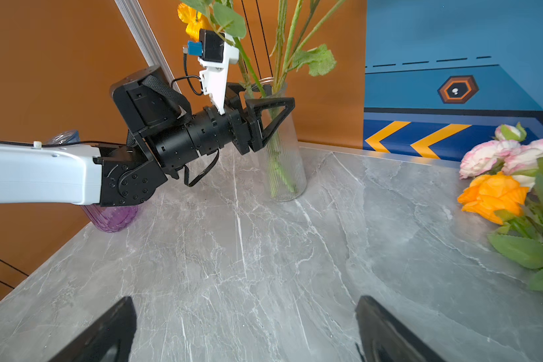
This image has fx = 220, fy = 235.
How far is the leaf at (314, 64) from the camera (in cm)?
26.2
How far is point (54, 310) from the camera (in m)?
0.438
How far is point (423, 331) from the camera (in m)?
0.250
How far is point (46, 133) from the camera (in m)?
0.569
